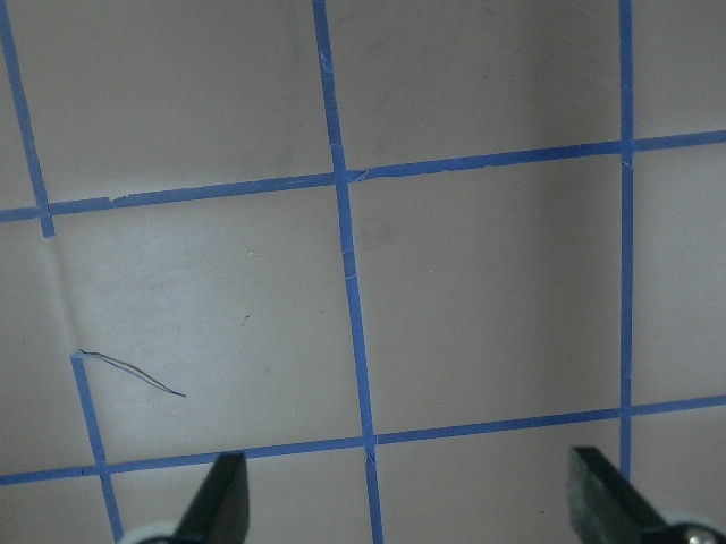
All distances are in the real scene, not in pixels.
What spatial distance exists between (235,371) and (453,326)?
0.645 ft

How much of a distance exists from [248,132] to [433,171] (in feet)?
0.503

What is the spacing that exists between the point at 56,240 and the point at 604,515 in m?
0.453

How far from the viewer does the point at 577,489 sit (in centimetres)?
13.8

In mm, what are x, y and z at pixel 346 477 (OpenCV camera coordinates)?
(-18, 192, 493)

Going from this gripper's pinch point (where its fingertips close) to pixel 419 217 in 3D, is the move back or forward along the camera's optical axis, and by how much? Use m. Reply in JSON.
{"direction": "forward", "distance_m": 0.283}

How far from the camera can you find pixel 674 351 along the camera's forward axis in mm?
475

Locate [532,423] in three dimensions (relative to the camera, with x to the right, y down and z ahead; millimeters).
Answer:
(154, 140, 486)

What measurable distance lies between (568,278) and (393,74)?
0.228m

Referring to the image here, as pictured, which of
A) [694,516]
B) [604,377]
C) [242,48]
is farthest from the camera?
[694,516]

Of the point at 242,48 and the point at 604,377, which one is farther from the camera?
the point at 604,377

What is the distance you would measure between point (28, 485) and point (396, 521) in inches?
13.59

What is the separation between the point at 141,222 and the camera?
0.438 meters

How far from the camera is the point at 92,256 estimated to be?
44.3 cm

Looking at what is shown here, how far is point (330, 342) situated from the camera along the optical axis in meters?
0.465

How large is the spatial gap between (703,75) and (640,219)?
0.124 metres

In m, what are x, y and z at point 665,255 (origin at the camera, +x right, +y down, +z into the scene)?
(0.260, -0.014, 0.456)

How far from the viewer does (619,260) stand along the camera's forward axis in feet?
1.495

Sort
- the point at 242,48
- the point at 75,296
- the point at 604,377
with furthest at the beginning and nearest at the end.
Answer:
the point at 604,377, the point at 75,296, the point at 242,48

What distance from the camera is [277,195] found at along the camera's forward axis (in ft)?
1.431

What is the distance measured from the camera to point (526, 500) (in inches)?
19.81

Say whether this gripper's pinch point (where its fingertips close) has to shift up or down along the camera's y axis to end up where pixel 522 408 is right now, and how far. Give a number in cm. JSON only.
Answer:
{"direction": "down", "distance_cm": 6.7}

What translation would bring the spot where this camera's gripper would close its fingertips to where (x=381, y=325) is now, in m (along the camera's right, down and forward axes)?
(0.003, -0.010, 0.303)

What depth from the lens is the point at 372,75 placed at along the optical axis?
16.46 inches

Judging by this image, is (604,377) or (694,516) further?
(694,516)

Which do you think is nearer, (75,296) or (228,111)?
(228,111)

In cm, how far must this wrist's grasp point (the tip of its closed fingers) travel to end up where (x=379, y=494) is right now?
37.1
